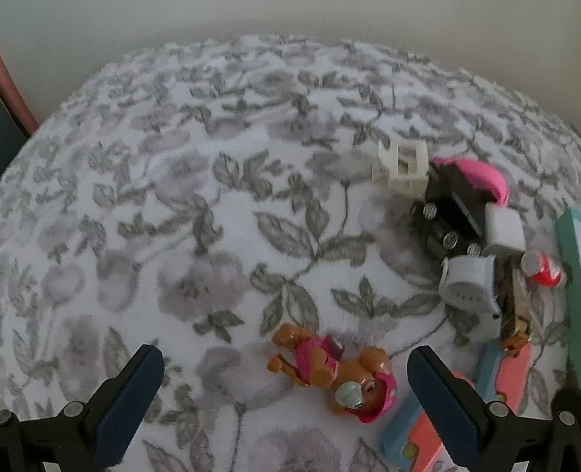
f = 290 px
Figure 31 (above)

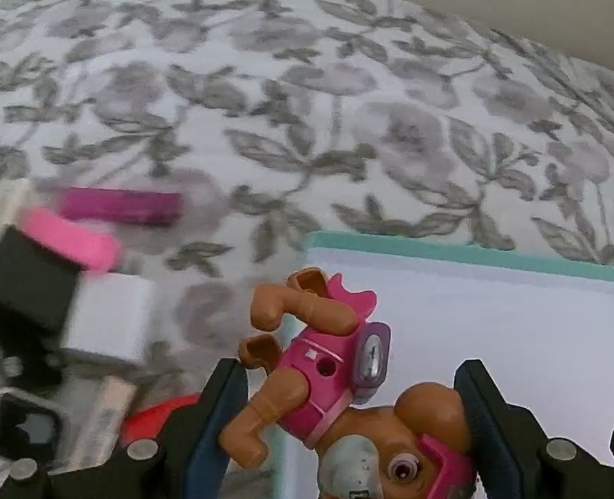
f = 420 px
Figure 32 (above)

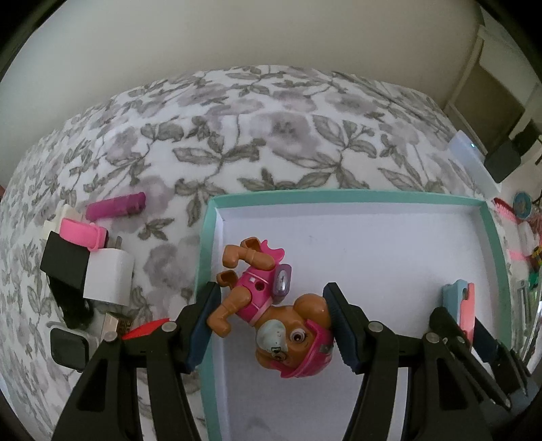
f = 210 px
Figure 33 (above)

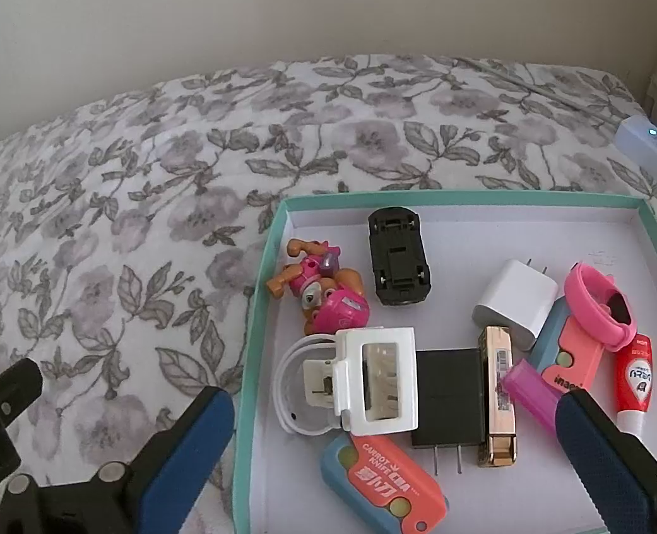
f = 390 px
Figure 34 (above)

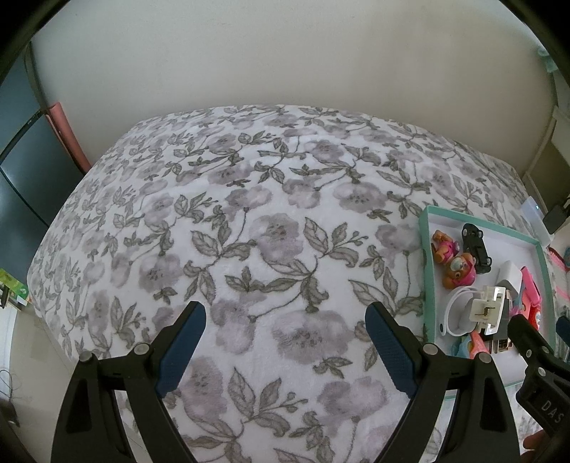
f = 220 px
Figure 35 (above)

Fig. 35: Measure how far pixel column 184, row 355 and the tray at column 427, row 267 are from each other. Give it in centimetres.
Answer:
Approximately 25 centimeters.
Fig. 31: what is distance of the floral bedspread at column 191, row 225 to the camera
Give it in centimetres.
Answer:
Estimated at 24 centimeters.
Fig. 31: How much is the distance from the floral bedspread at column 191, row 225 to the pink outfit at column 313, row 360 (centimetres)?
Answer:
Just about 16 centimeters.
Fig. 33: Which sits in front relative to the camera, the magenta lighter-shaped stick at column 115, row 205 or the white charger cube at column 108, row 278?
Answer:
That's the white charger cube.
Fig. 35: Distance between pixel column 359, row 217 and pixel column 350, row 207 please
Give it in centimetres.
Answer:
About 2 centimeters.
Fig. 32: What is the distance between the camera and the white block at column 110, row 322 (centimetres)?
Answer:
Maybe 19 centimeters.
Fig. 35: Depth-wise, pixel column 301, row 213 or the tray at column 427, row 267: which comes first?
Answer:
The tray at column 427, row 267 is nearer.
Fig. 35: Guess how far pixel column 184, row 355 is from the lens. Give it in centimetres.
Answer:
8 centimeters.
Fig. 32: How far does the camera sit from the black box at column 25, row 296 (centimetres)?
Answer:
It's 18 centimeters away.
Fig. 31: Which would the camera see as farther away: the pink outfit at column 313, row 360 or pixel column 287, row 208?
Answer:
It's pixel column 287, row 208.
